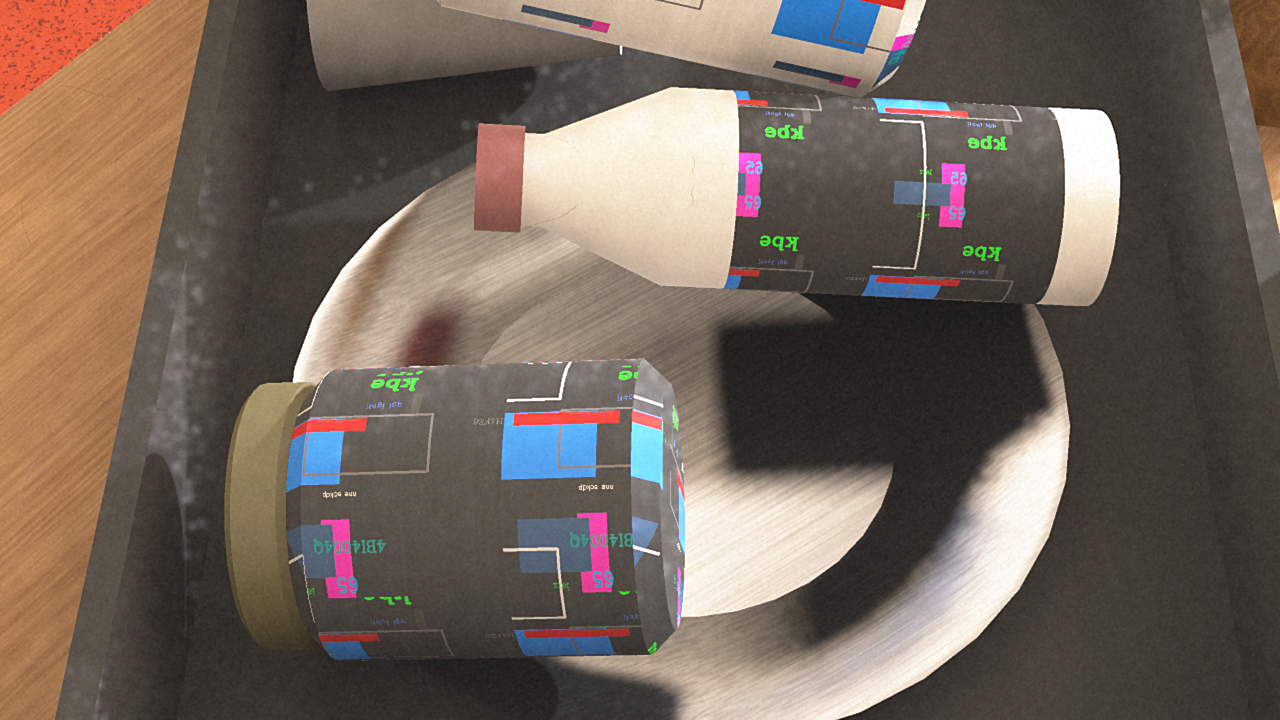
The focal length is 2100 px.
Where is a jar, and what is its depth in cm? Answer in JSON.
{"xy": [460, 512], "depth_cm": 48.8}
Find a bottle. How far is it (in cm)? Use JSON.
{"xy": [821, 194], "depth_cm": 56.9}
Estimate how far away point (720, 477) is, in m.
0.60
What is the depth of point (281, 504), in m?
0.50
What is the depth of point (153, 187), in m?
0.68
